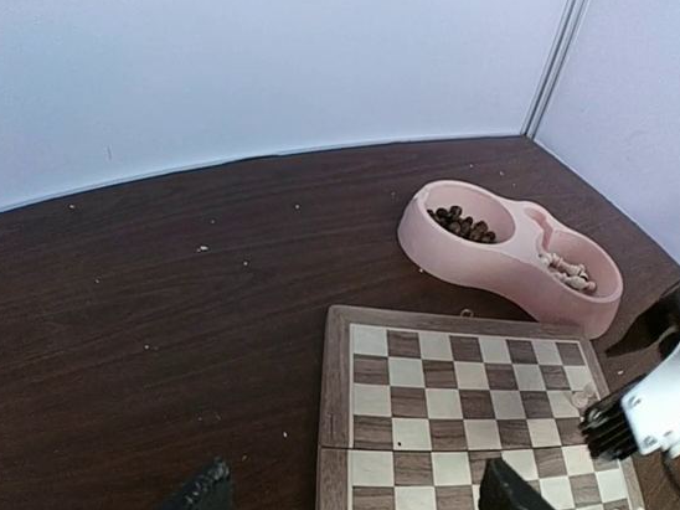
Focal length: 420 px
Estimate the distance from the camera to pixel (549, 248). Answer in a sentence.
Pixel (549, 248) has a depth from the camera of 51.1 centimeters.
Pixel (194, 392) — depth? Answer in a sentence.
Looking through the camera, pixel (194, 392) is about 32.9 centimeters away.
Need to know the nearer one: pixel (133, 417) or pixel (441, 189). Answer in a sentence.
Looking at pixel (133, 417) and pixel (441, 189), the camera sits closer to pixel (133, 417).
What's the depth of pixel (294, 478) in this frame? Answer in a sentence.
The camera sees pixel (294, 478) at a depth of 28.8 centimeters.
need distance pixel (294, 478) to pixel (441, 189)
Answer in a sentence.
The Euclidean distance from pixel (294, 478) to pixel (441, 189) measures 39.5 centimeters.
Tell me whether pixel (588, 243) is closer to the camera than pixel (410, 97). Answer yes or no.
Yes
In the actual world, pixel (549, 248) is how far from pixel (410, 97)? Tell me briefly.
Straight-line distance, pixel (549, 248) to pixel (410, 97): 37.1 centimeters.
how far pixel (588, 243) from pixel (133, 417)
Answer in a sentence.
Between pixel (588, 243) and pixel (133, 417), the distance is 56.3 centimeters.
